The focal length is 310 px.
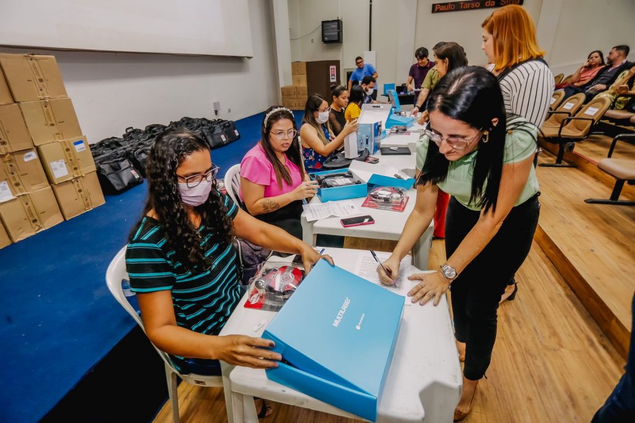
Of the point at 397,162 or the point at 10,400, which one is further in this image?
the point at 397,162

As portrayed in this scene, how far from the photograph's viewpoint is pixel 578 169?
4090 mm

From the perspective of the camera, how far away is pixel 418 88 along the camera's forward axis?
6.18 m

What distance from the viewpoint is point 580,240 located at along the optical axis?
250 centimetres

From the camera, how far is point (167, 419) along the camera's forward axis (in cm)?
148

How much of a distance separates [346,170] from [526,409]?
1.57m

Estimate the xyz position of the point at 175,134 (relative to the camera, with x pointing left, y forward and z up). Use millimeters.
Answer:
(473, 1041, 255)

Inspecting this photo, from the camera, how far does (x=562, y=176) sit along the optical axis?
154 inches

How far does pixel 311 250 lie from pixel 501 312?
1577 mm

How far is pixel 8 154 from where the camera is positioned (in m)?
2.50

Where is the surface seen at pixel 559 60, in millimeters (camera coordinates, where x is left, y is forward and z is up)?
(-6021, 7805, 3764)

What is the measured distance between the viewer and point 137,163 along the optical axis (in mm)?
3779

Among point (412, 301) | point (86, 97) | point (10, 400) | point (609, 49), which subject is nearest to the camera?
point (412, 301)

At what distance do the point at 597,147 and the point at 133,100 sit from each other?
265 inches

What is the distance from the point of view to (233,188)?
78.8 inches

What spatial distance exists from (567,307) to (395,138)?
2.01 meters

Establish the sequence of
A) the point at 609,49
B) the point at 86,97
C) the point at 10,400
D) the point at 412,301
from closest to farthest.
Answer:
the point at 412,301
the point at 10,400
the point at 86,97
the point at 609,49

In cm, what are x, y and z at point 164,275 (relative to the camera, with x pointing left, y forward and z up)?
(46, 94, -19)

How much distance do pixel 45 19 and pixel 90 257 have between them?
2.79 m

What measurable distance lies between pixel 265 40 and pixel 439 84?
29.4 feet

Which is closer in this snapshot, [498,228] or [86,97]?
[498,228]

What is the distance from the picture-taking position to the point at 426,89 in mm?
4117
